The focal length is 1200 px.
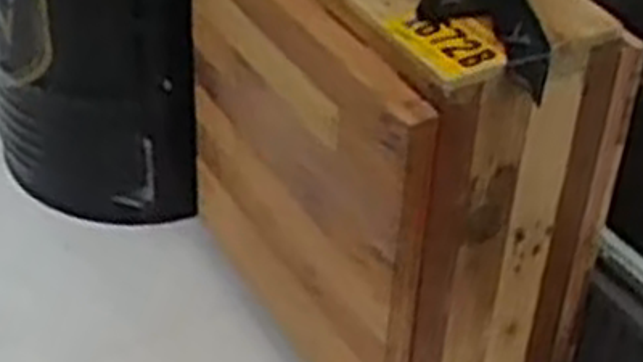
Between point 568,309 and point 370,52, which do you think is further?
point 568,309

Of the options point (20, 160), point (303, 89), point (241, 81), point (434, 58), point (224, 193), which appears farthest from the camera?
point (20, 160)

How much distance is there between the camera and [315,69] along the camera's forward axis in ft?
5.04

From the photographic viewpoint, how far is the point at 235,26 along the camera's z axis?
1719 mm

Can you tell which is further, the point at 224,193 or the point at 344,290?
the point at 224,193

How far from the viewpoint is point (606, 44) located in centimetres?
146.3

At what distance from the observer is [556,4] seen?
141.8 centimetres

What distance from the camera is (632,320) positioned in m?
1.74

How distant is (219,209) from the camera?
6.566ft

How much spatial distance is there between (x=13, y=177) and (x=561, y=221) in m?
1.15

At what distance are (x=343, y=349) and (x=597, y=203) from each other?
40.8 centimetres

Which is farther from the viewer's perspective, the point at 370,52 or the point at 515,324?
the point at 515,324

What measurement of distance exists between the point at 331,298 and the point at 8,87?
0.83 m

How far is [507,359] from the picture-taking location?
5.714 feet

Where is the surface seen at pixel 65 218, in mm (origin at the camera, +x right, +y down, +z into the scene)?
(-495, 71, 2288)

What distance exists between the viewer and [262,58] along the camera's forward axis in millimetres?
1659

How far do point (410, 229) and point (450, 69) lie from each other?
0.22m

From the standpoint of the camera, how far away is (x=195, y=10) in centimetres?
184.6

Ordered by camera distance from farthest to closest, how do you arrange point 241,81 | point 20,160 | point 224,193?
point 20,160 > point 224,193 > point 241,81

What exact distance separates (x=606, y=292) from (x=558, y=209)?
8.88 inches

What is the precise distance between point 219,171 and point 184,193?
0.22m

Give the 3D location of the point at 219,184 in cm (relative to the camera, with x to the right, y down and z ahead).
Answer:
(-17.0, 0.5, 198.8)

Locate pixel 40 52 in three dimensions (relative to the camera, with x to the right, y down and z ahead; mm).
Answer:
(-489, -224, 2065)
